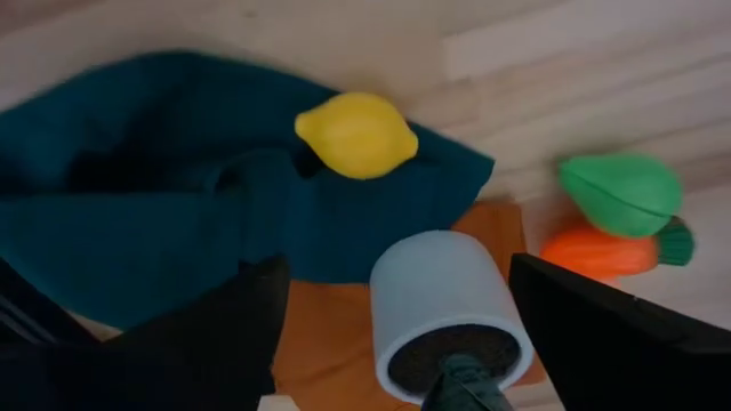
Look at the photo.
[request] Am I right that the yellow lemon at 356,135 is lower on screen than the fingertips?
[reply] No.
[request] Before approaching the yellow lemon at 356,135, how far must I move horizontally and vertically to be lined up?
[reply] Slide 1.6 centimeters left and 2.8 centimeters up.
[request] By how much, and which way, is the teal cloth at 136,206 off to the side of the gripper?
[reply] My estimate is 13.0 centimeters left.
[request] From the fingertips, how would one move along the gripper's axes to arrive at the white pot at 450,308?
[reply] Shift 3.3 centimeters right, 6.0 centimeters down and 6.8 centimeters forward.
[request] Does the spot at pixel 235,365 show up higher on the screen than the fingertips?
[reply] No.
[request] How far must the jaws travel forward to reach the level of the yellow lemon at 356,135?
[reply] Looks like 8.1 centimeters.
